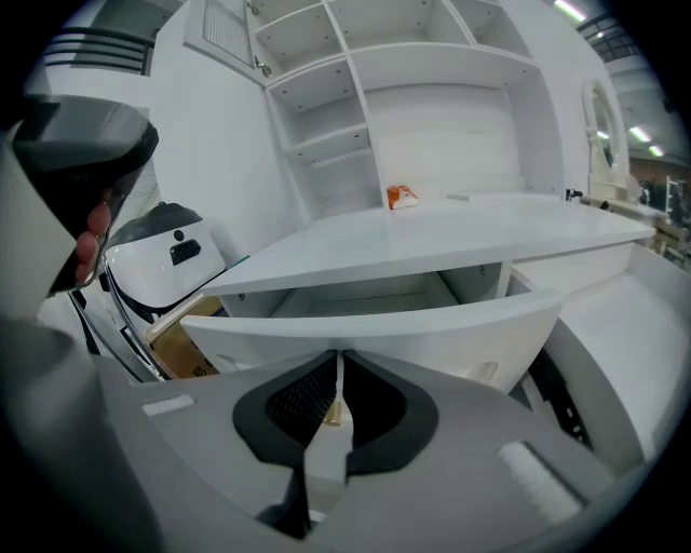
Of the point at (293, 340) and the point at (326, 278), the one nearer the lens is the point at (293, 340).
Depth-wise, of the point at (321, 152) and the point at (381, 226), the nearer is the point at (381, 226).
The distance between the camera and the point at (267, 208) comes out to 28.3 inches.
Of the point at (256, 192) and the point at (380, 210), the one nearer the lens is the point at (380, 210).
